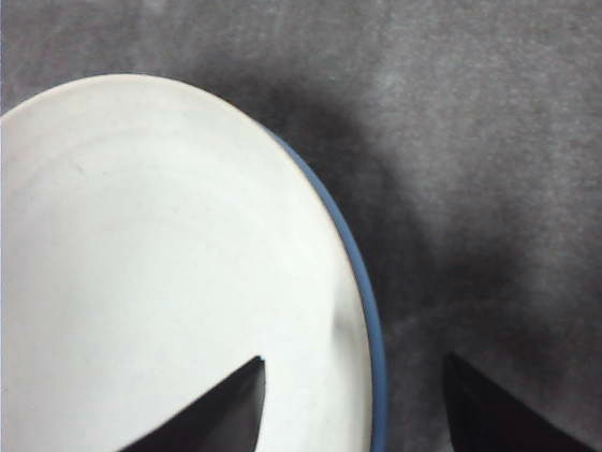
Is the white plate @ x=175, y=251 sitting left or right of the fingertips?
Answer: left
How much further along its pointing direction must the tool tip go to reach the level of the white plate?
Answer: 2.4 in
